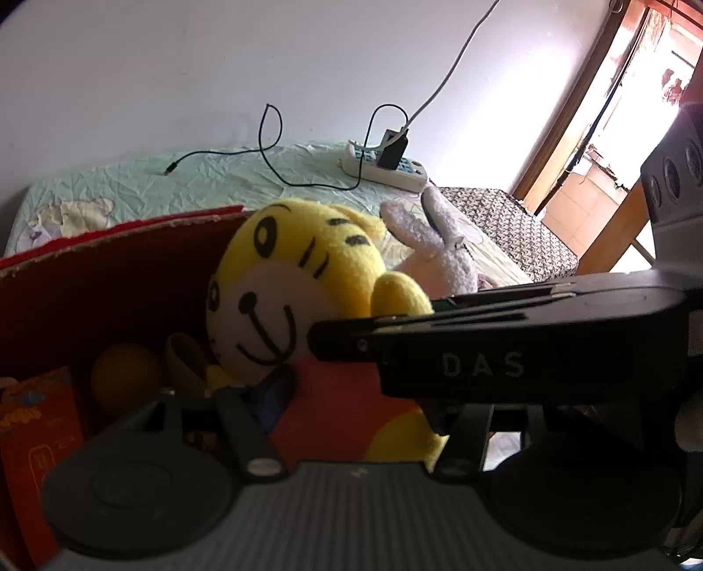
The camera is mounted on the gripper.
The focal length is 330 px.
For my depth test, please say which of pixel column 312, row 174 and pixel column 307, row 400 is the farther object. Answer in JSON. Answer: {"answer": "pixel column 312, row 174"}
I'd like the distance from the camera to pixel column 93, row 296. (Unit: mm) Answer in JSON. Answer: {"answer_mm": 155}
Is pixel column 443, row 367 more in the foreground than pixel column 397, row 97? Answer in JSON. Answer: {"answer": true}
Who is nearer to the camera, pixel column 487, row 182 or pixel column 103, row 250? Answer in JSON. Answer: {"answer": "pixel column 103, row 250"}
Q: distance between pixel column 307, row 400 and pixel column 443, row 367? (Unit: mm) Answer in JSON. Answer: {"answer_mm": 84}
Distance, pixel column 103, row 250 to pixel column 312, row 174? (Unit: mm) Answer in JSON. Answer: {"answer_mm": 433}
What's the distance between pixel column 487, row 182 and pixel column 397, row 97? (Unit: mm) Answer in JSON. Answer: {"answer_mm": 664}
